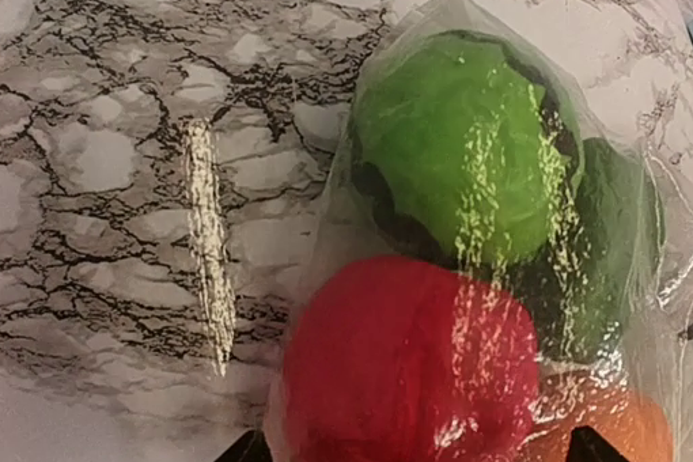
Query: How much does the wrist need to advance for the fingertips to be even with the green ball at column 468, row 133?
Result: roughly 5.3 centimetres
Query: Is the green ball at column 468, row 133 located on the left relative to the gripper in this image? Return a boolean.
Result: false
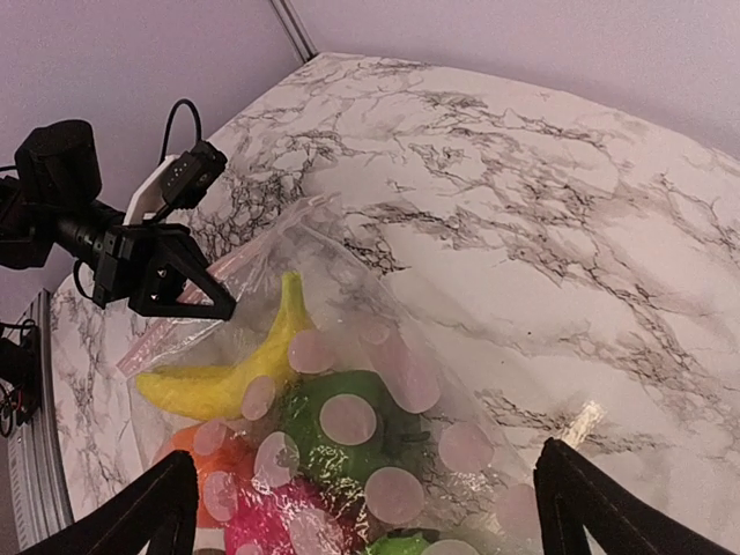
Query: How much does the wrist need to advance for the fingertips to be even with the banana at column 178, row 398?
Result: roughly 13.2 centimetres
Query: Is the banana at column 178, row 398 located on the left relative to the gripper in this image? Return a boolean.
Result: true
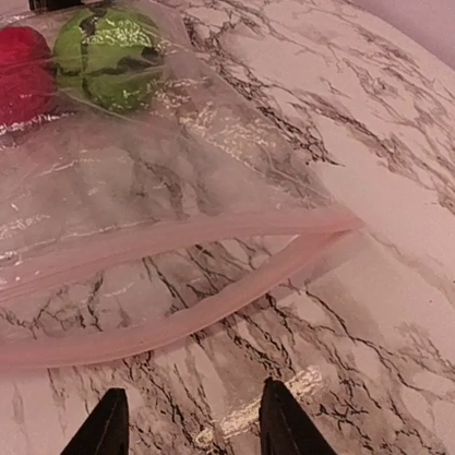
Query: How much does the wrist need to advance for the fingertips to be even with the bag at column 92, row 203?
Result: roughly 13.9 centimetres
Query: Is the bag at column 92, row 203 located on the left relative to the gripper in this image? Return a boolean.
Result: true
